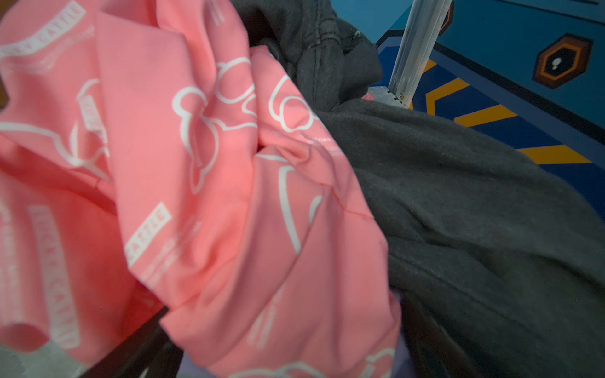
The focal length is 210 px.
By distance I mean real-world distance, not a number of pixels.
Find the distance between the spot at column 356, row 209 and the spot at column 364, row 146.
0.053 m
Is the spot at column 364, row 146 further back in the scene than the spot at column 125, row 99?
Yep
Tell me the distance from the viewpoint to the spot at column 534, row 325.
0.079 m
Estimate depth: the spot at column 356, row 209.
0.086 m
